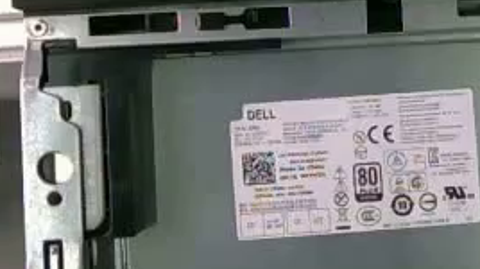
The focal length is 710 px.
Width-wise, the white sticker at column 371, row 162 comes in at 4.2 cm.
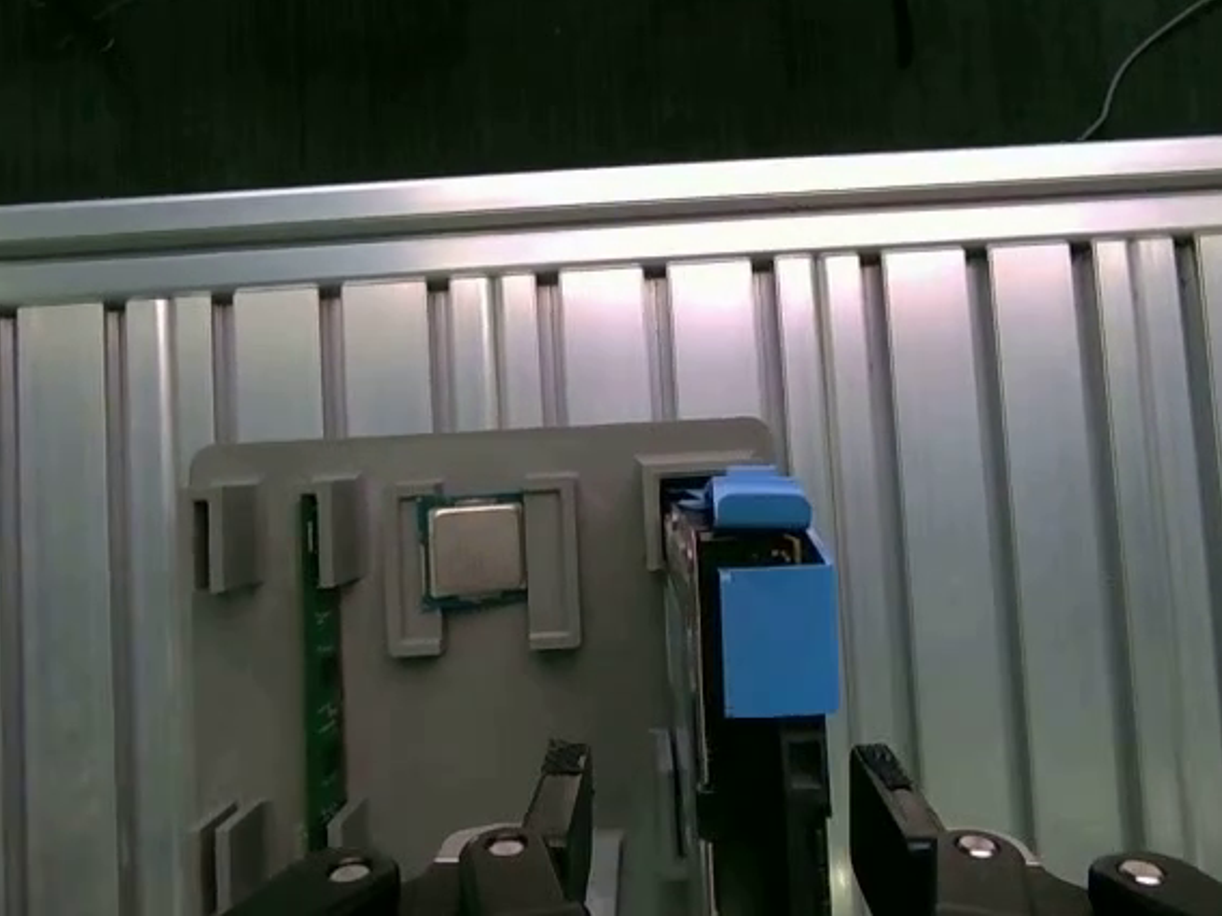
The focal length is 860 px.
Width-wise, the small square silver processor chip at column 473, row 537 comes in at 3.1 cm.
